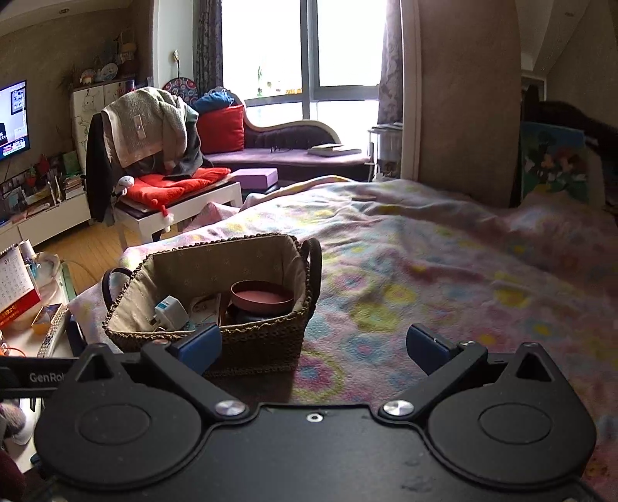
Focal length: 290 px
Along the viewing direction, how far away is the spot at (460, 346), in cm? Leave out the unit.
8.5
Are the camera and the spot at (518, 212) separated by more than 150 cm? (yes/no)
no
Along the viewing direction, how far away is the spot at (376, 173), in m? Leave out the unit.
1.185
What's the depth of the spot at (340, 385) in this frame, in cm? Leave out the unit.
29.4
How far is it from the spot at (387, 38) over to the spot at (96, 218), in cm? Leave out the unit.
169.1
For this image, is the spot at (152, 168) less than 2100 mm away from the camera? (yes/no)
yes
